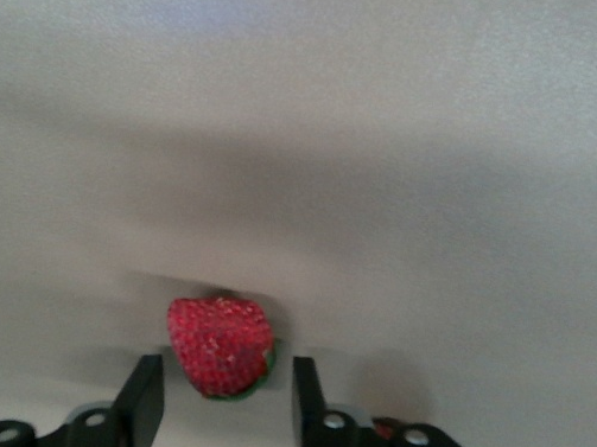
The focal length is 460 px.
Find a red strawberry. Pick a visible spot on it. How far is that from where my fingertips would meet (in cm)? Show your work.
Where the fingertips would meet: at (230, 382), depth ≈ 16.4 cm
Red strawberry: at (222, 338), depth ≈ 13.9 cm
Ahead = object depth - fingertip depth = 13.9 - 16.4 = -2.5 cm
Right of the fingertips ≈ -0.1 cm
Down from the fingertips ≈ -2.2 cm
Straight-line distance = √(ahead² + right² + down²) = √((-2.5)² + (-0.1)² + (-2.2)²) = 3.3 cm
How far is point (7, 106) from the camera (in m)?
0.136
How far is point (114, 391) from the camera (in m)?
0.168
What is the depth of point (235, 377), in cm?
14.1
